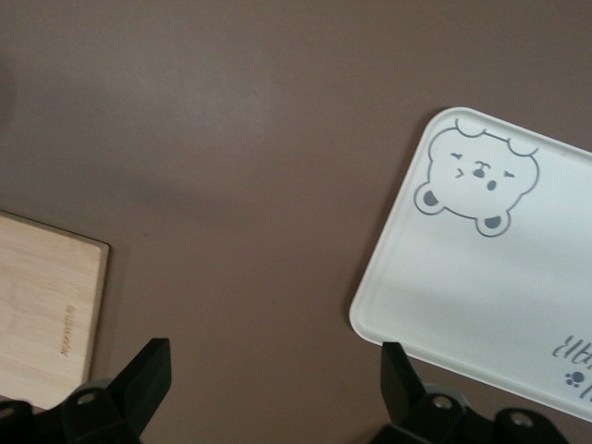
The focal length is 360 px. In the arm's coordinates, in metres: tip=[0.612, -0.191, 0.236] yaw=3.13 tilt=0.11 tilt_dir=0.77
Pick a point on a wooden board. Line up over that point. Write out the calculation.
Wooden board: pixel (52, 268)
Where the gripper would land: (306, 245)
Error right in the picture ~ -0.299 m
Error up in the picture ~ -0.024 m
Picture right, in the arm's axes = (cos(yaw), sin(yaw)) = (cos(3.13), sin(3.13)) = (-1.000, 0.012)
Picture up, in the arm's axes = (-sin(yaw), cos(yaw)) = (-0.012, -1.000)
Move = error right * picture right + error up * picture up = -0.299 * (-1.000, 0.012) + (-0.024) * (-0.012, -1.000) = (0.299, 0.020) m
New position = tip + move = (0.612, -0.191) + (0.299, 0.020) = (0.911, -0.171) m
Length of the move = sqrt(0.299**2 + 0.020**2) = 0.300 m
Lined up to begin with (within 0.02 m)? 0.300 >= 0.02, so no
